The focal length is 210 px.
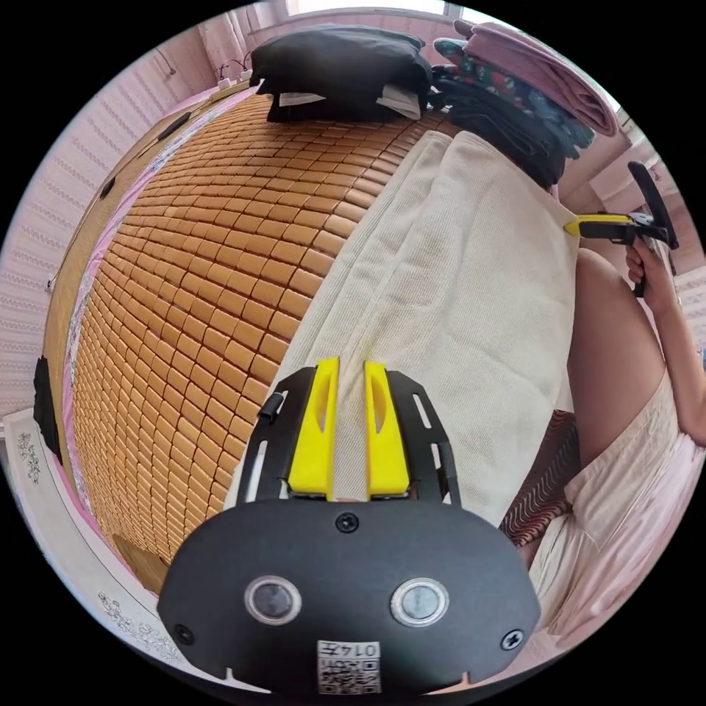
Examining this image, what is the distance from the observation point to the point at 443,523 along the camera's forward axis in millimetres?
44

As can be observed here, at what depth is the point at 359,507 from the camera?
0.05m

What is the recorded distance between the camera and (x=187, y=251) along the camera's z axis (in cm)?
20.5

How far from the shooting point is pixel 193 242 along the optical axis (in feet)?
0.67

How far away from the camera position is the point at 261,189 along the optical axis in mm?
203

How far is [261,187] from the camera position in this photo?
0.20 m

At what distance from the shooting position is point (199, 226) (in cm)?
20.5
